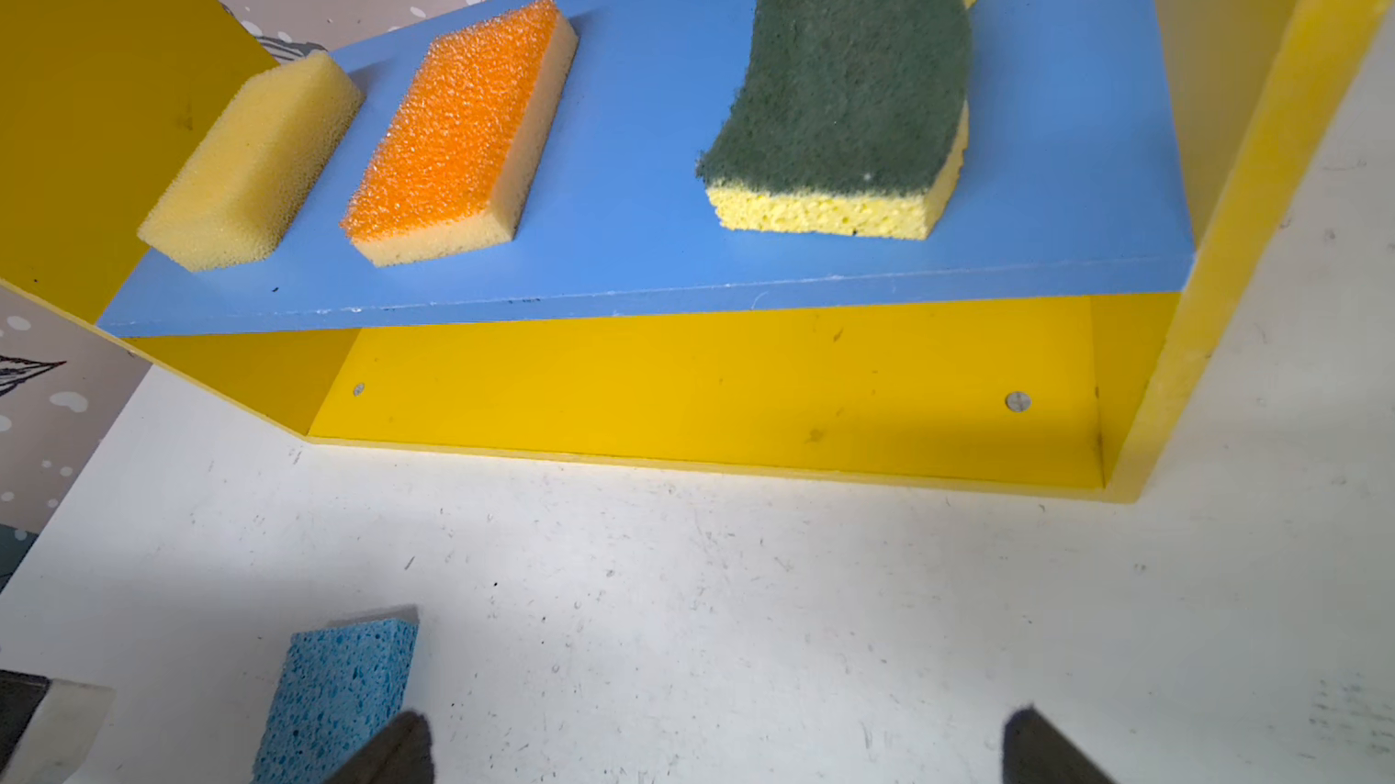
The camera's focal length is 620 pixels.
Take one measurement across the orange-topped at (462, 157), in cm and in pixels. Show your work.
Actual size ≈ 12.1 cm
Opposite edges: (411, 261), (541, 0)
Size in pixels = √((541 − 411)² + (261 − 0)²) = 292 px
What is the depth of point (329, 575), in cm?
38.8
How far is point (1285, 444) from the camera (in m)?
0.239
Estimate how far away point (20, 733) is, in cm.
21.4
